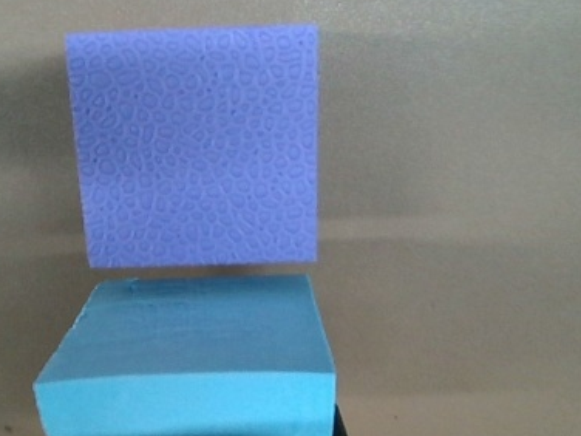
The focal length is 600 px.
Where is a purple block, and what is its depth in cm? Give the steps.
Position in the image: (195, 146)
Edge pixels: (76, 151), (317, 143)
Span in the image = √((317 - 76)² + (151 - 143)²) = 241 px
Physical span ≈ 5.9 cm
Distance = focal length × physical span / span in the image = 600 × 5.9 / 241 = 14.7 cm
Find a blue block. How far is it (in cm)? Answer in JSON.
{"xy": [190, 427], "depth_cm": 12.4}
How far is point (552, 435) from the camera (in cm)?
24.3
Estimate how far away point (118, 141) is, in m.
0.147
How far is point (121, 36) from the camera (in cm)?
14.0
